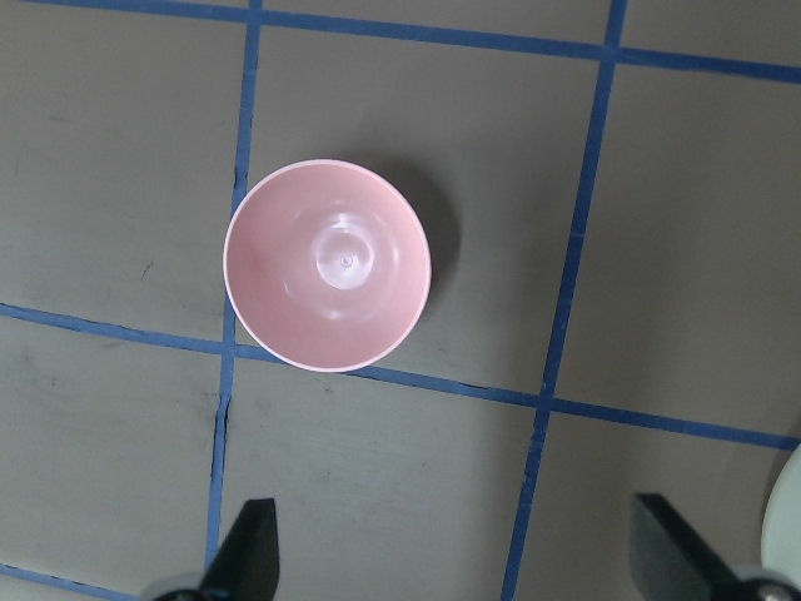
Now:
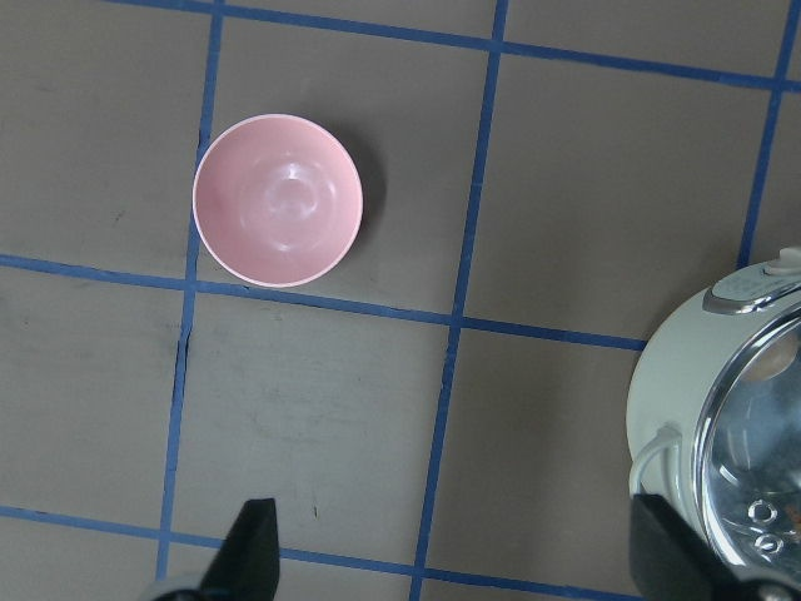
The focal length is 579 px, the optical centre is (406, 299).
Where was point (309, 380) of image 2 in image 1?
[365, 462]
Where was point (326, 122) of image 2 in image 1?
[385, 160]
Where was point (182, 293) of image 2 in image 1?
[219, 358]
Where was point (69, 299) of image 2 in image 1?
[97, 360]
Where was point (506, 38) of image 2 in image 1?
[623, 43]
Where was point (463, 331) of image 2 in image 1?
[553, 415]
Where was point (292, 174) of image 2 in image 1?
[344, 227]
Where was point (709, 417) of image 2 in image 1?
out of view
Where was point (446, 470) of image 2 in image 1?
[526, 575]
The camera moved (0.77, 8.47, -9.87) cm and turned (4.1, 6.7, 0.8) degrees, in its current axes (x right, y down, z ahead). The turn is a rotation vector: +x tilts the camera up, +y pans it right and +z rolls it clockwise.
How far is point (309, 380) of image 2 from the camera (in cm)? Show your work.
Match in image 1: (365, 462)
Lens distortion: small
With the camera's turn undone = (365, 462) rotated by (-4.1, -6.7, -0.8) degrees = (297, 512)
Disparity in y = 512 - 380 = 132 px
Pixels from centre = 512 - 299 = 213 px
Depth = (focal length * move down - pixels from centre * move ahead) / disparity = (579 * 8.47 - 213 * (-9.87)) / 132 = (4904.13 - (-2102.31)) / 132 = 7006.44 / 132 = 53.1 cm
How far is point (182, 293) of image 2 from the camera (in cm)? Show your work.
Match in image 1: (219, 358)
Lens distortion: small
With the camera's turn undone = (219, 358) rotated by (-4.1, -6.7, -0.8) degrees = (140, 407)
Disparity in y = 407 - 293 = 114 px
Pixels from centre = 407 - 299 = 108 px
Depth = (focal length * move down - pixels from centre * move ahead) / disparity = (579 * 8.47 - 108 * (-9.87)) / 114 = (4904.13 - (-1065.96)) / 114 = 5970.09 / 114 = 52.4 cm
